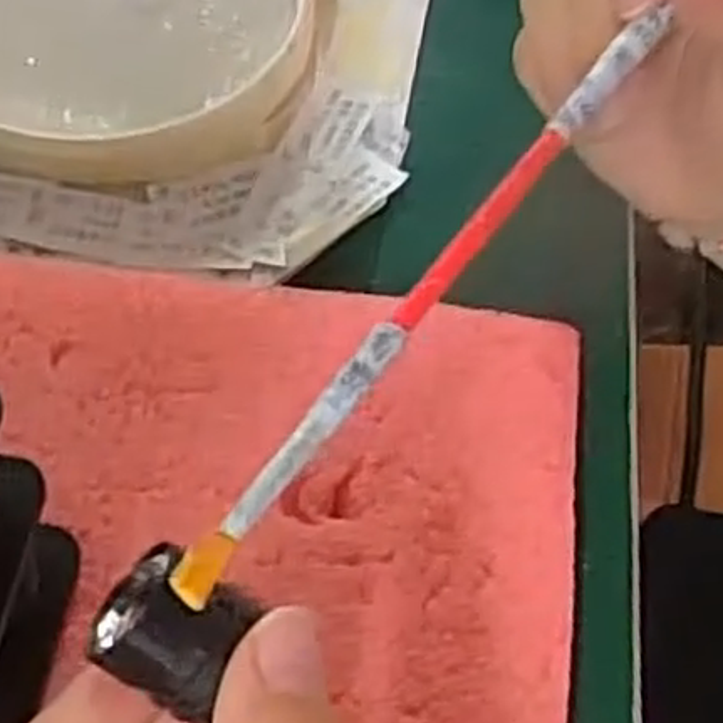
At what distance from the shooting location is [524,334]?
0.306m

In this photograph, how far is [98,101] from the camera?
0.351 m

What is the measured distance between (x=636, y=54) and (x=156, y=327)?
138 millimetres

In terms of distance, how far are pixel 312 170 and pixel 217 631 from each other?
0.180 m

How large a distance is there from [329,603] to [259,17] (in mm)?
185

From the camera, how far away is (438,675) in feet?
0.854

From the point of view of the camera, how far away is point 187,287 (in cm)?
31.6

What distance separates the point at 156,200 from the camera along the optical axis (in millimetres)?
340

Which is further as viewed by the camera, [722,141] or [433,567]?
[722,141]

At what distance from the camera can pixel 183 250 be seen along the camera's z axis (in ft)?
1.096

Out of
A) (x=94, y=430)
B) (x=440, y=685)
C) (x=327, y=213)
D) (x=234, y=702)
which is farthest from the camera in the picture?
(x=327, y=213)

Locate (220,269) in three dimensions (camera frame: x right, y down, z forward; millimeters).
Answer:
(-39, -26, 330)

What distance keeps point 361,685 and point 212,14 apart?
0.694 feet

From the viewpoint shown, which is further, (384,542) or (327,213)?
(327,213)

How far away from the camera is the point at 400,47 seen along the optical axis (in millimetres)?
372

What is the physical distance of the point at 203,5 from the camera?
366mm

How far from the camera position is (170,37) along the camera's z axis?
36.5cm

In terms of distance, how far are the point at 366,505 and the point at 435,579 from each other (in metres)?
0.024

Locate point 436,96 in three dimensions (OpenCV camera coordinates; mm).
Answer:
(24, -84, 372)

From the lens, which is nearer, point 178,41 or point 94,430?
point 94,430

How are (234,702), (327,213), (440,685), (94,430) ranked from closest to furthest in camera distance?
1. (234,702)
2. (440,685)
3. (94,430)
4. (327,213)

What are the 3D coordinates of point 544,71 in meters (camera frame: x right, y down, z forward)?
(0.044, -0.070, 0.284)
